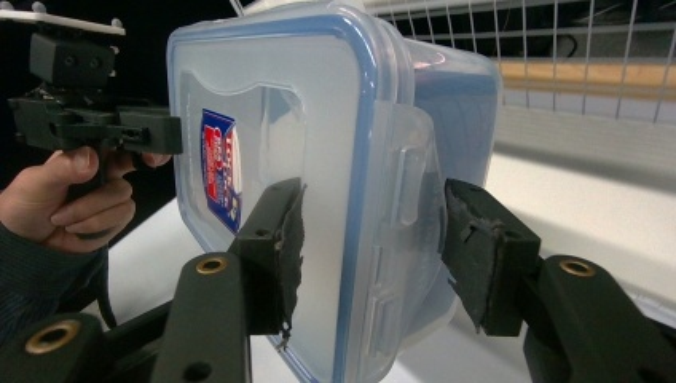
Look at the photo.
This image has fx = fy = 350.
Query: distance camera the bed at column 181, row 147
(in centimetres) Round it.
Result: I can't tell, because I don't see any bed.
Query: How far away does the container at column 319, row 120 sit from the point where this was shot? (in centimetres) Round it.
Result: Somewhere near 9 cm.
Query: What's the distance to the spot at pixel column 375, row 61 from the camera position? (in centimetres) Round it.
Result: 8 cm or so.
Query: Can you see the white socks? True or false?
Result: False
